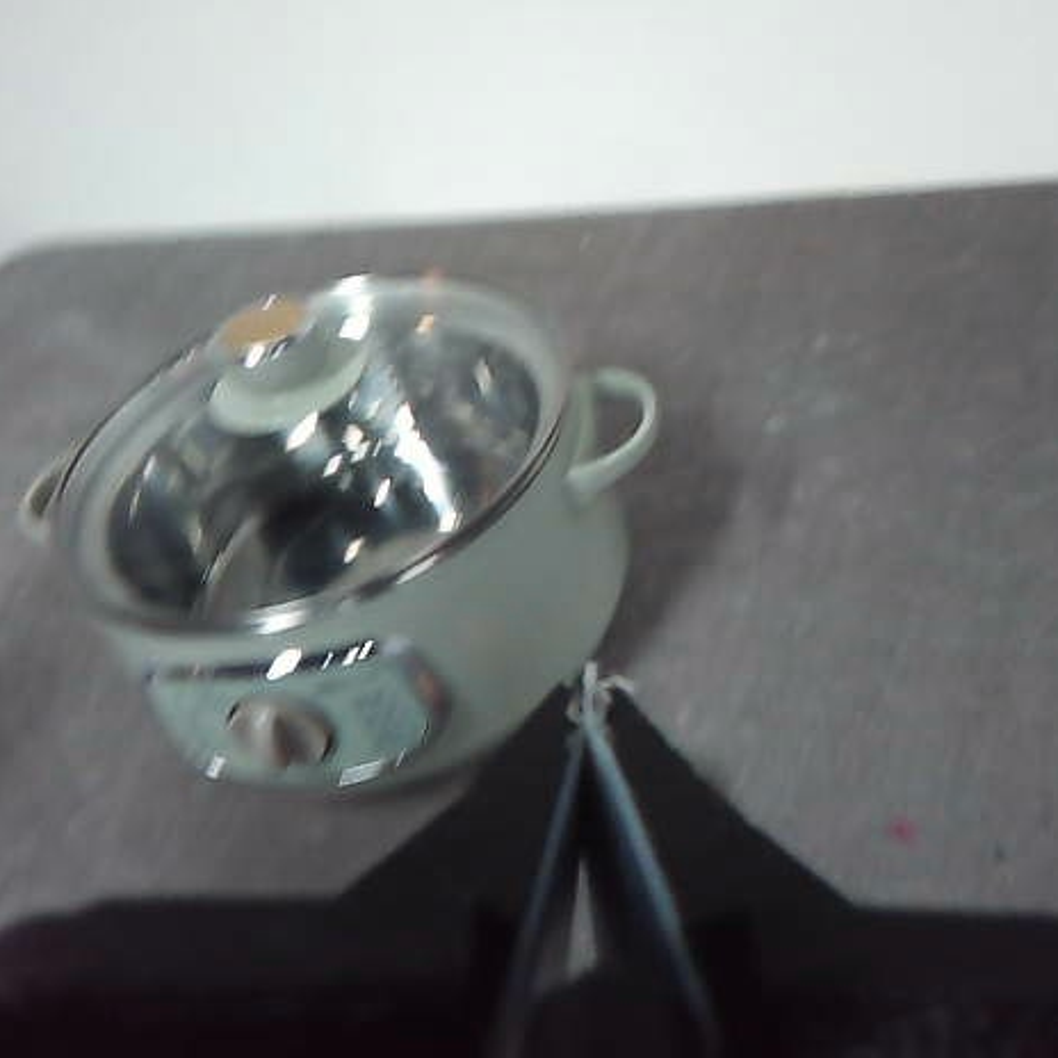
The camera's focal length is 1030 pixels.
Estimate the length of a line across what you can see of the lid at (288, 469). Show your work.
Real span: about 22.7 cm
Edges: (99, 605), (518, 305)
Span in pixels = sqrt((518 - 99)^2 + (605 - 305)^2) = 515 px
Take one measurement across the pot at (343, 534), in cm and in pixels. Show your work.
Real span: about 22.0 cm
Edges: (148, 692), (568, 374)
Span in pixels = sqrt((568 - 148)^2 + (692 - 374)^2) = 527 px
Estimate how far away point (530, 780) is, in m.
0.100
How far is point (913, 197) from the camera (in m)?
0.759
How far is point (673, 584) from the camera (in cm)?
53.5
